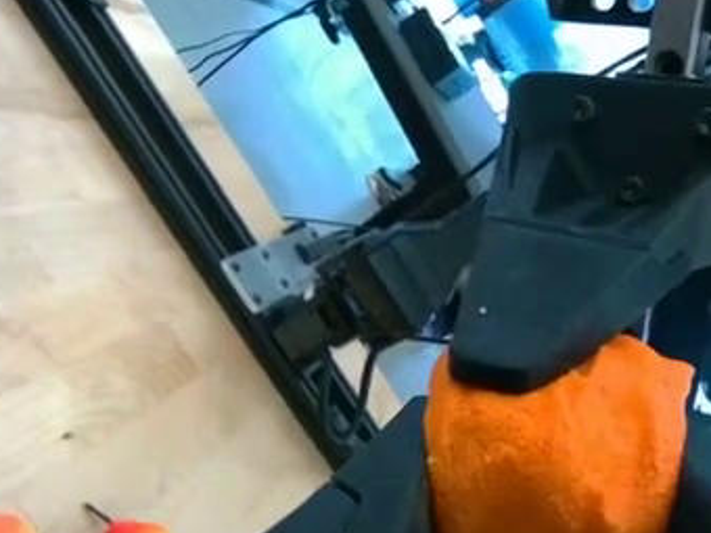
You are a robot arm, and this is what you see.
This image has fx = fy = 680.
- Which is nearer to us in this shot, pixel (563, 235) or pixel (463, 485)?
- Looks like pixel (463, 485).
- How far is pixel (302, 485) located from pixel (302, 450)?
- About 3.2 centimeters.
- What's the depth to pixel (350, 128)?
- 392.9 centimeters or so.
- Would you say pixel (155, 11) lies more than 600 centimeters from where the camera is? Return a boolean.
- False
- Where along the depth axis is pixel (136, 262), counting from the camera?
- I'd say 51.7 centimeters.
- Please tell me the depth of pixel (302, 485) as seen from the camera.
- Its depth is about 52.7 centimeters.
